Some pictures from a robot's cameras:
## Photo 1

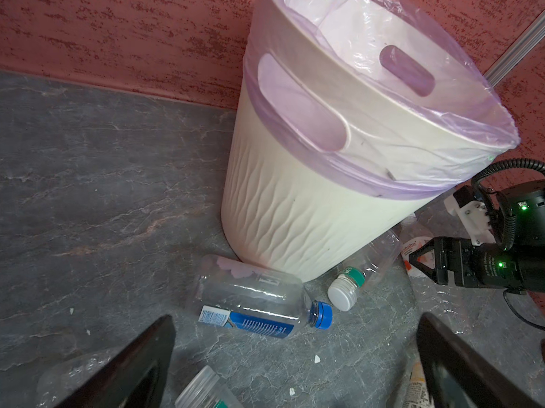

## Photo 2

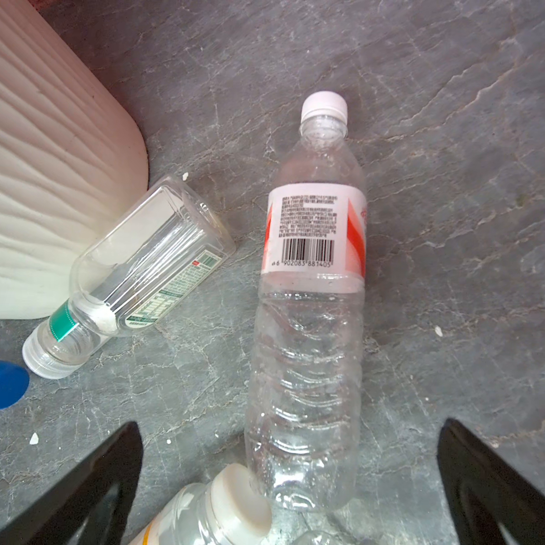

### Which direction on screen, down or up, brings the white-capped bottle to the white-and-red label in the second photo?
Up

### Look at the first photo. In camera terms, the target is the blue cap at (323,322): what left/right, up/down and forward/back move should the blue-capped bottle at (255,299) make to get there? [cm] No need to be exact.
8 centimetres right, 4 centimetres down, 4 centimetres forward

